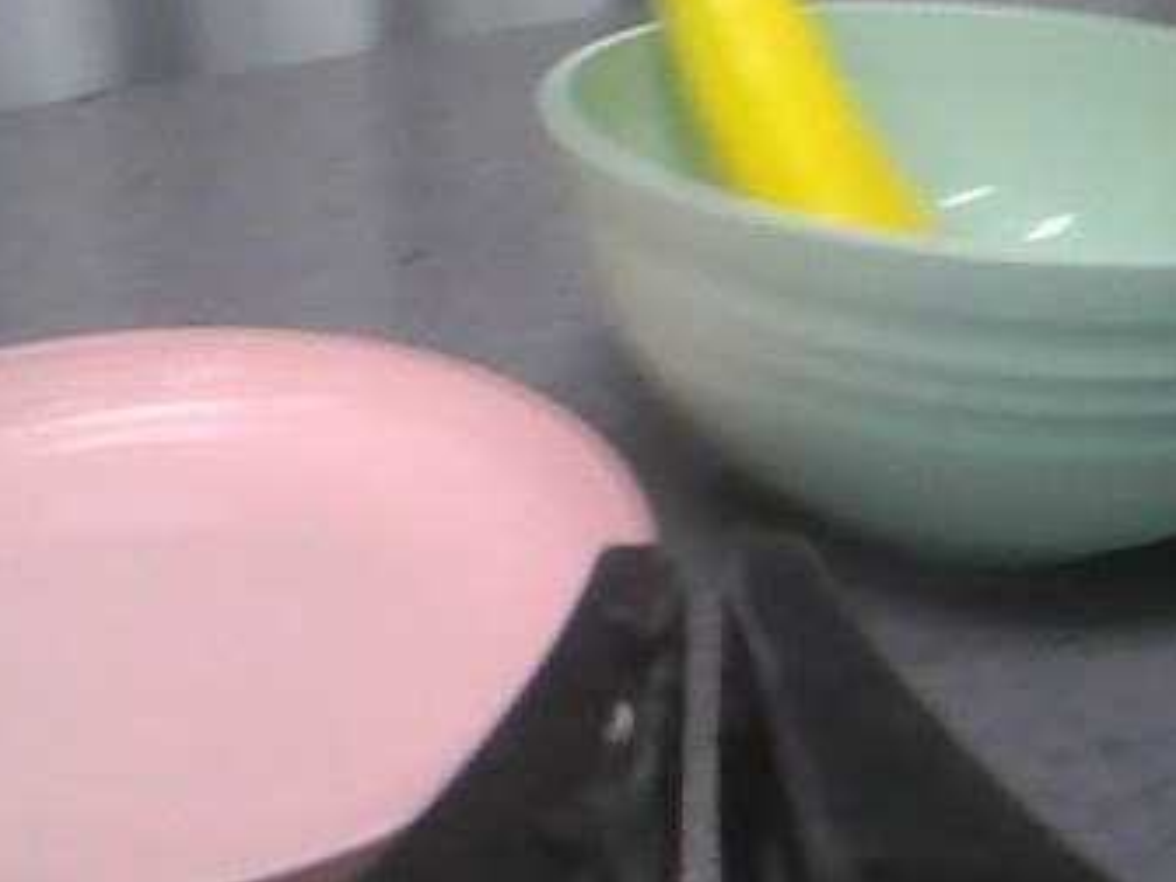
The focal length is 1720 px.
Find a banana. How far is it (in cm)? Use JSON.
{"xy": [789, 141], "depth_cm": 41.9}
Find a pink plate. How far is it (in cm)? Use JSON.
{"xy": [68, 649], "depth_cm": 32.7}
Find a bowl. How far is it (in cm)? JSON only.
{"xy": [1149, 309], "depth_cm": 30.6}
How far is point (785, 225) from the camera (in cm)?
31.4
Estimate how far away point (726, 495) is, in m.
0.40
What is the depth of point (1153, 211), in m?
0.47
